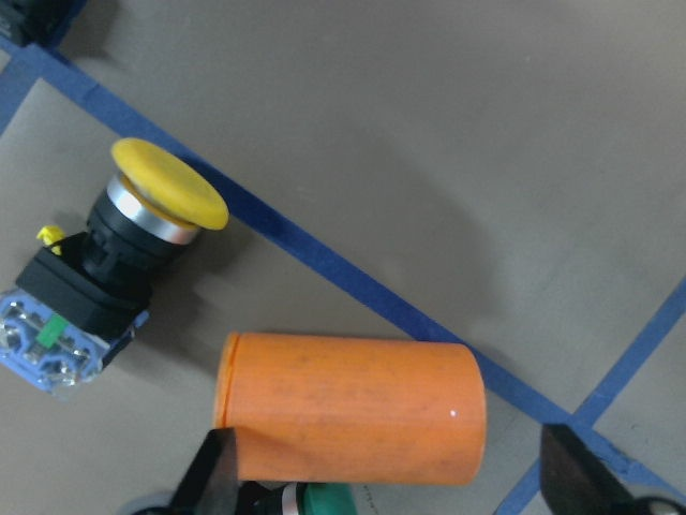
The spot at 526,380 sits 19.6 centimetres from the camera.
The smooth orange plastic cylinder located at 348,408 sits 14.7 centimetres from the camera.
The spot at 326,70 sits 17.0 centimetres from the camera.
